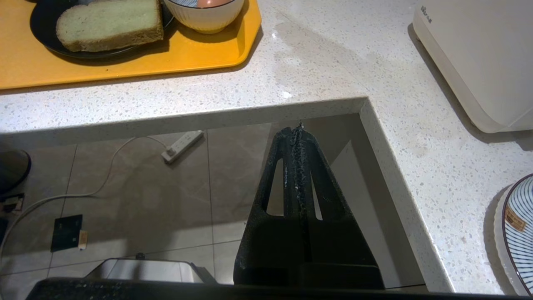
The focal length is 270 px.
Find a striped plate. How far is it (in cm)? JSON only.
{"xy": [513, 219], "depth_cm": 27.3}
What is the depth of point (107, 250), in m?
1.071
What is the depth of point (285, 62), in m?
0.394
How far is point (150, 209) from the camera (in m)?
1.160
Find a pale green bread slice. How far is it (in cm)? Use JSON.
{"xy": [110, 24], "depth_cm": 36.6}
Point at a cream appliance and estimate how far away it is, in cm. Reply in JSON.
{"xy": [474, 32], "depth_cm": 31.3}
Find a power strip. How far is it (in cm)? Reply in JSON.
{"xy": [191, 140], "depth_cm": 130.0}
